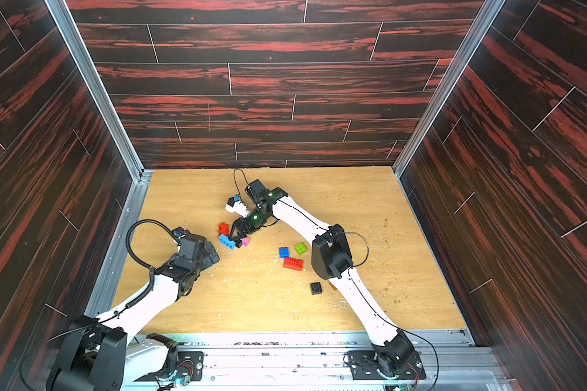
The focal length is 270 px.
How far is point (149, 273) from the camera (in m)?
0.60
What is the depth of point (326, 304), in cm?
86.6
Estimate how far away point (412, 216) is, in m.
1.09
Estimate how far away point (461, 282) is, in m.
0.89
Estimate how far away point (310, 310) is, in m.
0.85
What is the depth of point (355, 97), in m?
0.96
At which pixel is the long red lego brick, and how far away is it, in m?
(292, 263), 0.931 m
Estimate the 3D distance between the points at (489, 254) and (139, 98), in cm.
121.0
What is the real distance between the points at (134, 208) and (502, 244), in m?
1.23
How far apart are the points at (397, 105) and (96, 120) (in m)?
1.08
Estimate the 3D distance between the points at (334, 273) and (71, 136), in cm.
85.8
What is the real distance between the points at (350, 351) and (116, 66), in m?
1.13
